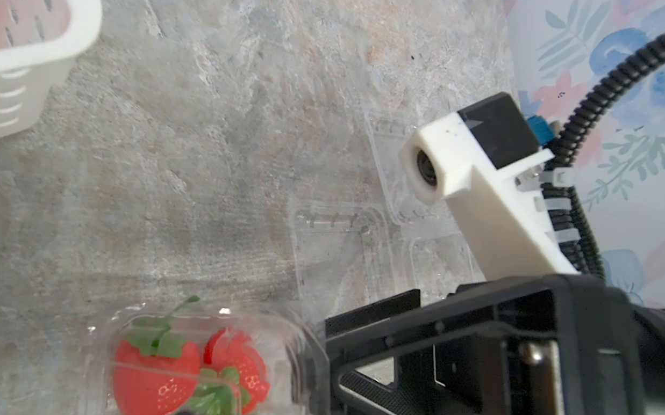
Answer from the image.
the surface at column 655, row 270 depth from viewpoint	584 mm.
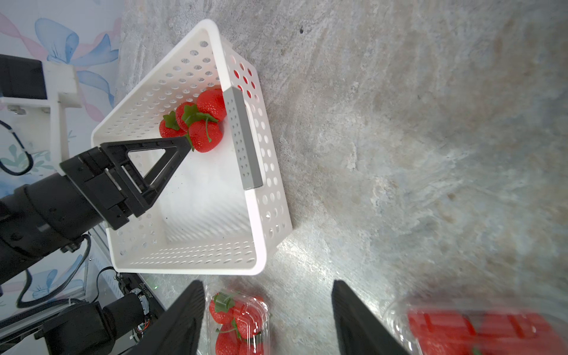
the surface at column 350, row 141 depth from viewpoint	199 mm.
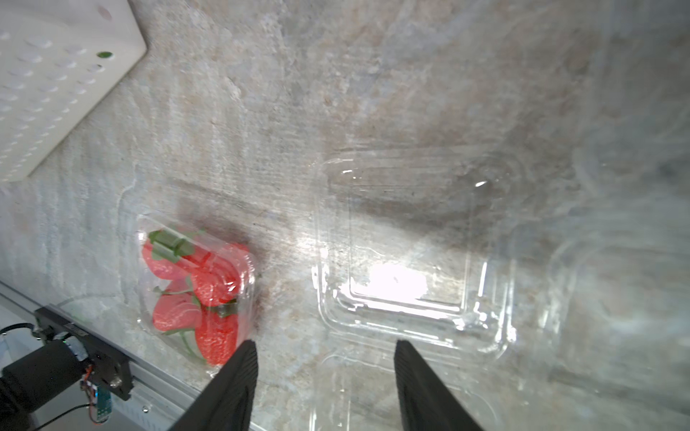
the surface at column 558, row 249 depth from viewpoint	117 mm.
